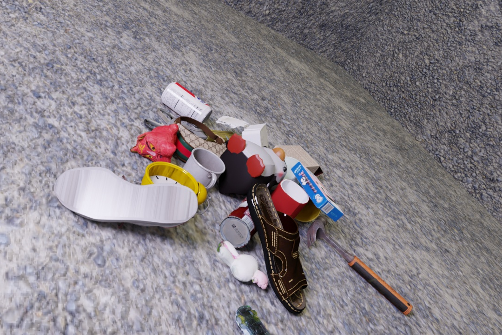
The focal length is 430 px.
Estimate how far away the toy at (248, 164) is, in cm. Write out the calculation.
Edge pixels: (220, 157), (284, 157)
Physical size ≈ 15.7 cm
Apparent size = 284 − 220 = 64 px
Depth = focal length × physical size / apparent size = 430 × 15.7 / 64 = 105.5 cm
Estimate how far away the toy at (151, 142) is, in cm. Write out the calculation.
Edge pixels: (129, 149), (175, 149)
Physical size ≈ 10.3 cm
Apparent size = 175 − 129 = 46 px
Depth = focal length × physical size / apparent size = 430 × 10.3 / 46 = 96.3 cm
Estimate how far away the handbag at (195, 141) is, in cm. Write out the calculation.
Edge pixels: (175, 145), (225, 145)
Physical size ≈ 12.4 cm
Apparent size = 225 − 175 = 50 px
Depth = focal length × physical size / apparent size = 430 × 12.4 / 50 = 106.6 cm
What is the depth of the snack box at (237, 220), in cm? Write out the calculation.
Edge pixels: (245, 198), (236, 248)
Physical size ≈ 10.8 cm
Apparent size = √((245 − 236)² + (248 − 198)²) = 51 px
Depth = focal length × physical size / apparent size = 430 × 10.8 / 51 = 91.1 cm
